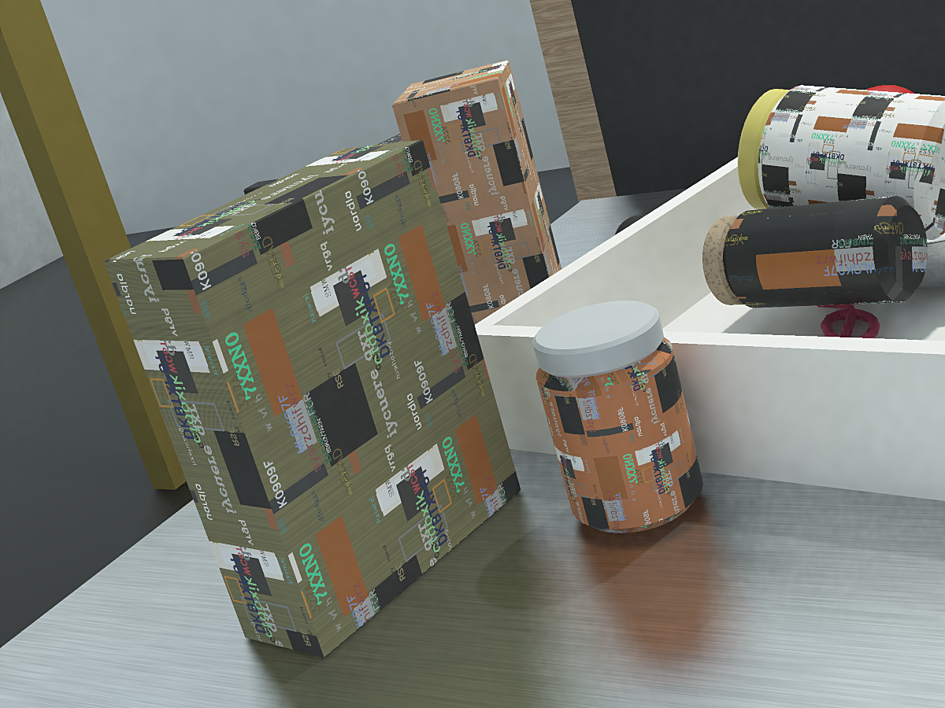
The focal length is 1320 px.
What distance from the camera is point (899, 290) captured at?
0.750m

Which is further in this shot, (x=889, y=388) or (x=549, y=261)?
(x=549, y=261)

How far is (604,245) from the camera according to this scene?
2.843ft

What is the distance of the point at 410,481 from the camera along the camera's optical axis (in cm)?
66.6

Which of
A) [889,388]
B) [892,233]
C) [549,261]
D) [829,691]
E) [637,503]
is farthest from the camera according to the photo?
[549,261]

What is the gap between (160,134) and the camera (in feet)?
16.309

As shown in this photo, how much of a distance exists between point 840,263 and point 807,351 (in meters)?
0.149

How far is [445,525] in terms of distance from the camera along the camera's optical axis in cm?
68.6

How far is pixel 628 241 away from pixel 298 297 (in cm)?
32.4

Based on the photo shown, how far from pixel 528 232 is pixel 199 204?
433.5cm

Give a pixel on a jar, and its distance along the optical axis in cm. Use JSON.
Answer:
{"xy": [617, 416], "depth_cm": 62.9}

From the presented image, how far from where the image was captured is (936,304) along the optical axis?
2.677 ft

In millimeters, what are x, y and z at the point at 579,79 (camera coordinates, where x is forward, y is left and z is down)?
(2211, -180, -459)

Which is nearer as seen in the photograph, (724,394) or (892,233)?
(724,394)

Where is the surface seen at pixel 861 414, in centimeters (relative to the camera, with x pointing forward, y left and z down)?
(61.8, -18.2, 2.9)

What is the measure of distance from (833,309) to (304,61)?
392.9cm

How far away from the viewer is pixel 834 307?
853mm

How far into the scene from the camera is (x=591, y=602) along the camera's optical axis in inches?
23.92
